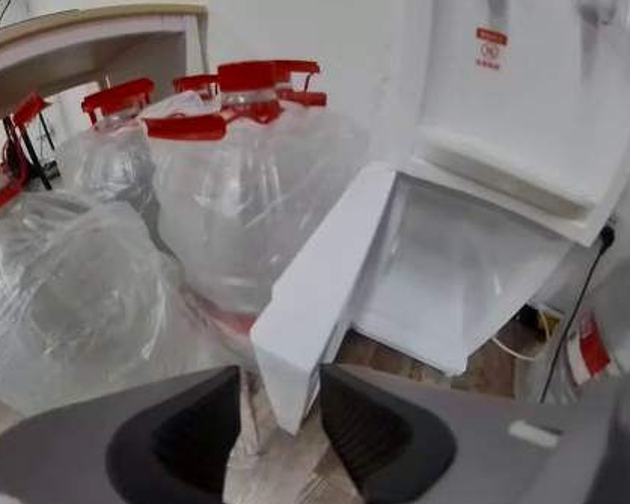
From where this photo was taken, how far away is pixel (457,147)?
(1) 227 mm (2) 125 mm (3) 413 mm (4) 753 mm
1

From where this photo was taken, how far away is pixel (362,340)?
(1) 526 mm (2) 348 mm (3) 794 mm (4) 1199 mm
1

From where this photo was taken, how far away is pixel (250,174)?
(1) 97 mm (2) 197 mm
2

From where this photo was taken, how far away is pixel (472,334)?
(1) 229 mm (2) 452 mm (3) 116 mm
2

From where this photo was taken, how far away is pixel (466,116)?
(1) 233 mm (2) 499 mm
1

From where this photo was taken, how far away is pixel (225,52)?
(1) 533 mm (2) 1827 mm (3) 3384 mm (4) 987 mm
1

